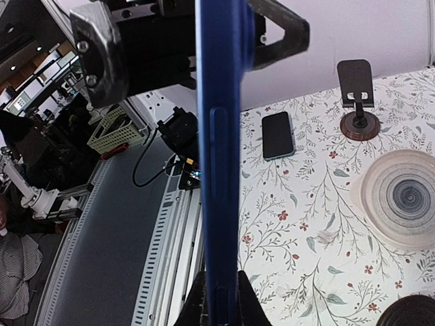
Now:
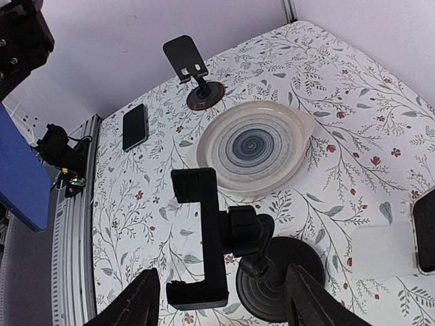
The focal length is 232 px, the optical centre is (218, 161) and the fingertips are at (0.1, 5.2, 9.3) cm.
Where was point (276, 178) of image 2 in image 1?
[431, 238]
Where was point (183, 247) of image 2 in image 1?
[328, 285]
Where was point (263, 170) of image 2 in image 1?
[419, 227]
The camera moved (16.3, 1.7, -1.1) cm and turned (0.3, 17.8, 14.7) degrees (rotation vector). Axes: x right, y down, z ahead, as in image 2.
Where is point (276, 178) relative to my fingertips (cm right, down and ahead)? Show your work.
In image 1: (431, 238)
Lens distortion: too large to triangulate
Estimated depth ≈ 32.4 cm
Right of the camera ≈ 8.4 cm
Down from the camera ≈ 2.3 cm
From the fingertips = (right, down, depth) - fingertips = (8.4, 2.3, 32.4) - (0.1, 5.2, 9.3) = (8.3, -2.9, 23.1) cm
If I closed now, would that point be between the fingertips? no
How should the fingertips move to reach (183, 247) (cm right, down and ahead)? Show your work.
In image 1: (328, 285)
Lens distortion: too large to triangulate
Estimated depth ≈ 33.5 cm
Right of the camera ≈ -5.3 cm
Down from the camera ≈ 13.1 cm
From the fingertips = (right, down, depth) - fingertips = (-5.3, 13.1, 33.5) - (0.1, 5.2, 9.3) = (-5.4, 7.9, 24.2) cm
If I closed now, would that point be between the fingertips? no
